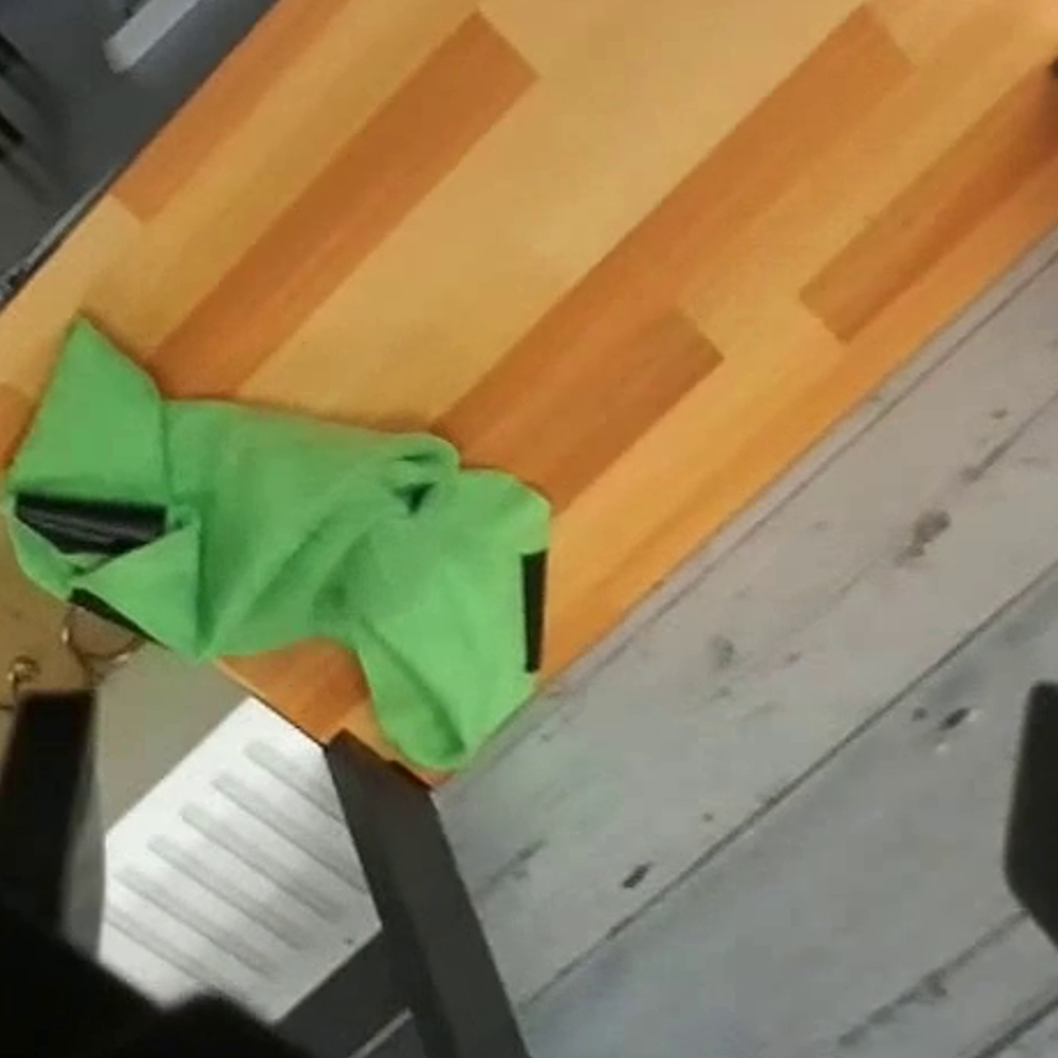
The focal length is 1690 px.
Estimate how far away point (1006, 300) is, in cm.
52.6
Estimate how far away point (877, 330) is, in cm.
54.9
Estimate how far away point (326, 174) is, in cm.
51.7
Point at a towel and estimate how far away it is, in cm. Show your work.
Pixel: (296, 522)
Endpoints: (34, 415), (540, 657)
Size in the image = sqrt((540 - 34)^2 + (657 - 415)^2) = 561 px
Actual size ≈ 18.9 cm
Depth = focal length * actual size / size in the image = 1690 * 18.9 / 561 = 56.9 cm
